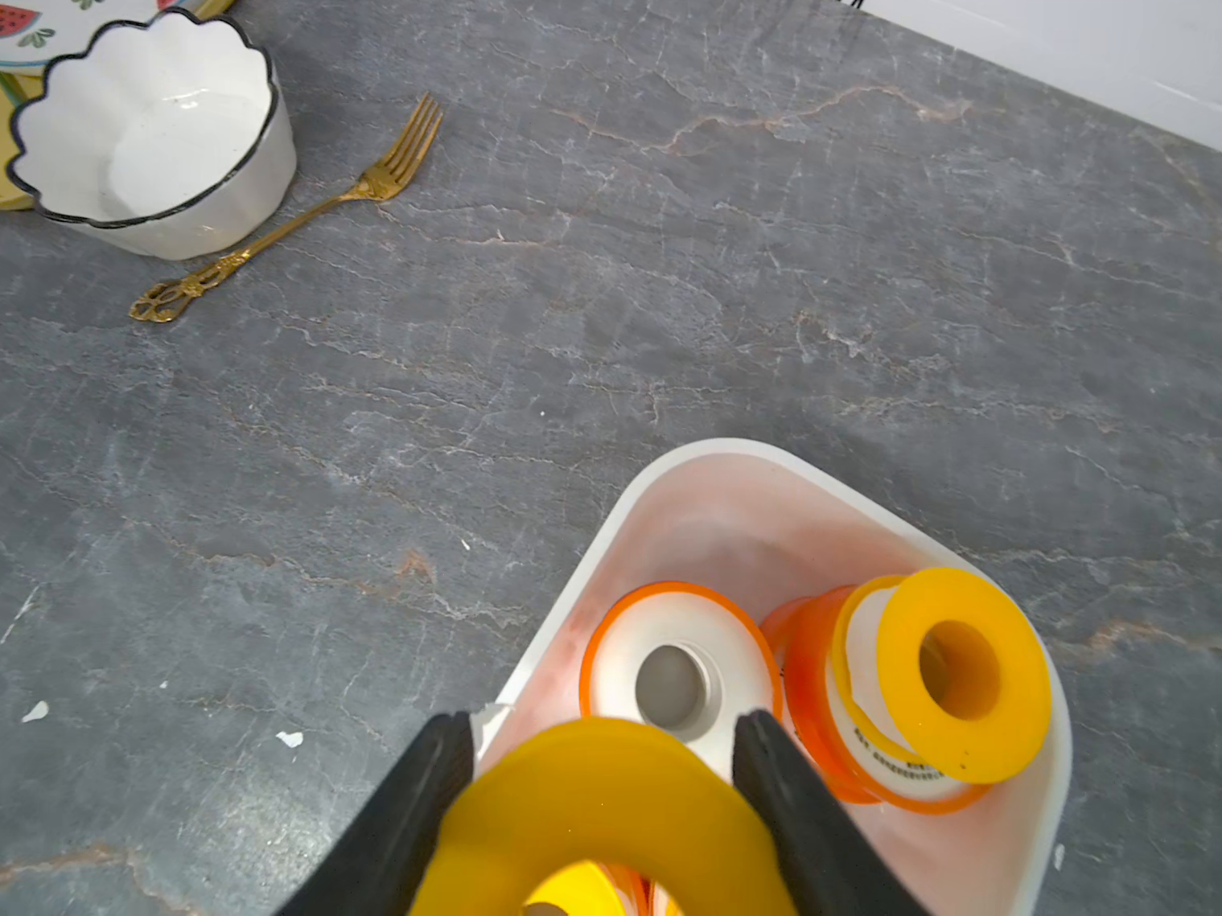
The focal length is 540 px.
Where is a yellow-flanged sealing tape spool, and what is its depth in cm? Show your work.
Location: (597, 812)
Edges: (446, 817), (758, 817)
Apparent span = 758 - 446 = 312 px
Real span: about 4.4 cm
Distance = focal length * real span / apparent span = 540 * 4.4 / 312 = 7.6 cm
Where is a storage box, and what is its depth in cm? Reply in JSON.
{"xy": [713, 453], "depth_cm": 20.3}
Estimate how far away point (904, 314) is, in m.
0.293
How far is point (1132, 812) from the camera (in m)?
0.221
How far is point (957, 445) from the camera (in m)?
0.270
